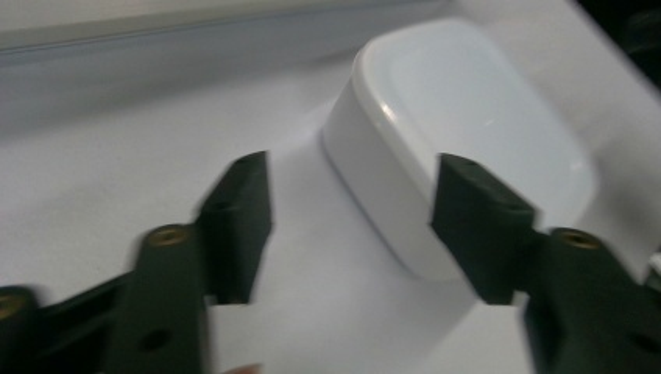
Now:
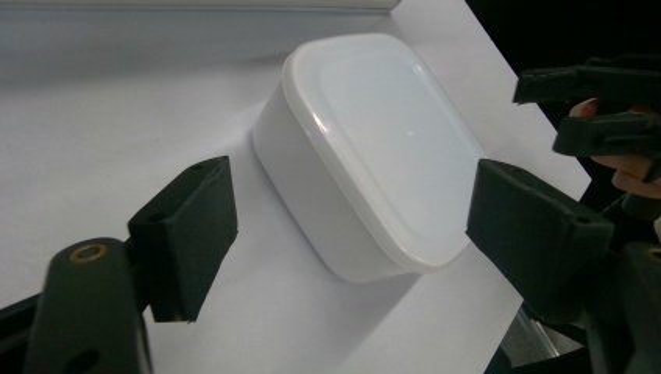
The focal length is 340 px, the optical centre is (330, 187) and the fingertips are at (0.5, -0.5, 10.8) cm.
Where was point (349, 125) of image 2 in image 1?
[421, 115]
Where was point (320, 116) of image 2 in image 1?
[391, 108]
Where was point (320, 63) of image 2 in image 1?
[391, 55]
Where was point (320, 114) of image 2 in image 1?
[391, 106]
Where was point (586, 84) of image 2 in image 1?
out of view
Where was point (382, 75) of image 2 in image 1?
[455, 63]
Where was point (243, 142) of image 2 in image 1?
[314, 141]
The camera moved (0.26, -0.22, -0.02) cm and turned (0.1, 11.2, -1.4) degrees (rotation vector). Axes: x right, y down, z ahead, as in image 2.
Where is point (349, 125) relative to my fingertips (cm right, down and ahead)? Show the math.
In image 1: (421, 115)
Lens distortion: small
Without the rotation = (421, 115) rotated by (-0.1, -11.2, 1.4) degrees = (354, 119)
Parallax in y = 119 - 125 = -6 px, too small to triangulate
Depth by eye ≈ 15.3 cm
Right of the camera = (x - centre x) * depth / focal length = (349 - 330) * 15.3 / 340 = 0.9 cm
Down from the camera = (y - centre y) * depth / focal length = (125 - 187) * 15.3 / 340 = -2.8 cm
From the fingertips = (right, down, depth) - fingertips = (0.9, -2.8, 15.3) - (0.5, -0.5, 10.8) = (0.4, -2.3, 4.5) cm
Would closing now pinch that exact spot? no
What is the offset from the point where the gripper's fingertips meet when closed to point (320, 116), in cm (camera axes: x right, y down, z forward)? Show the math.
In image 1: (391, 108)
Lens distortion: small
Without the rotation = (391, 108) rotated by (-0.1, -11.2, 1.4) degrees = (326, 111)
Parallax in x = 326 - 320 = 6 px, too small to triangulate
Depth by eye ≈ 14.6 cm
Right of the camera = (x - centre x) * depth / focal length = (320 - 330) * 14.6 / 340 = -0.4 cm
Down from the camera = (y - centre y) * depth / focal length = (116 - 187) * 14.6 / 340 = -3.0 cm
From the fingertips = (right, down, depth) - fingertips = (-0.4, -3.0, 14.6) - (0.5, -0.5, 10.8) = (-0.9, -2.5, 3.8) cm
Would closing now pinch that exact spot? no
